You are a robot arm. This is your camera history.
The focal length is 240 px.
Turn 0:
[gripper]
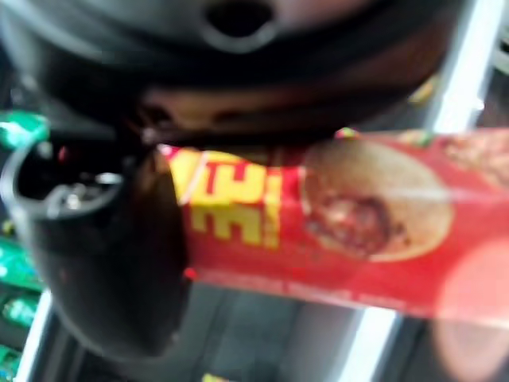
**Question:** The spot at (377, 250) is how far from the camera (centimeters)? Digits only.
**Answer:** 7.1

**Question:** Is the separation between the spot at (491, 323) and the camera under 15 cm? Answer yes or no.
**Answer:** yes

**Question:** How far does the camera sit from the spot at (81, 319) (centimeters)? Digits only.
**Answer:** 6.9

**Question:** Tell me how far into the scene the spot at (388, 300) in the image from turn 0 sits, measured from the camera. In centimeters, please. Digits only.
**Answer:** 7.4

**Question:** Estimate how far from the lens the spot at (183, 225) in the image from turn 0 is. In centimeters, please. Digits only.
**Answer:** 7.5

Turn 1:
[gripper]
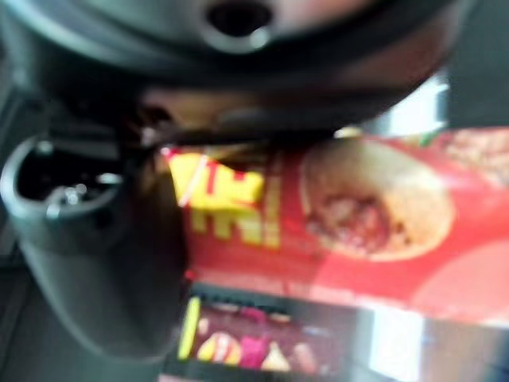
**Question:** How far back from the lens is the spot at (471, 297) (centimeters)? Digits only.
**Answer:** 7.1

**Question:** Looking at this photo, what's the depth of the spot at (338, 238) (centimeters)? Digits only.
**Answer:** 7.3

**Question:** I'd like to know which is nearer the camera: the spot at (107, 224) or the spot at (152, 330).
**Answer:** spot at (107, 224)

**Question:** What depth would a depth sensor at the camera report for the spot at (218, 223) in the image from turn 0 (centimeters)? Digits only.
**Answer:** 7.4

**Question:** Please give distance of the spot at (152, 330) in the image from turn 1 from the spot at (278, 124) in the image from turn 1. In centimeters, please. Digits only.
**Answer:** 7.3

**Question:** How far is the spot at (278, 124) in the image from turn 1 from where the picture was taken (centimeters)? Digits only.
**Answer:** 5.9

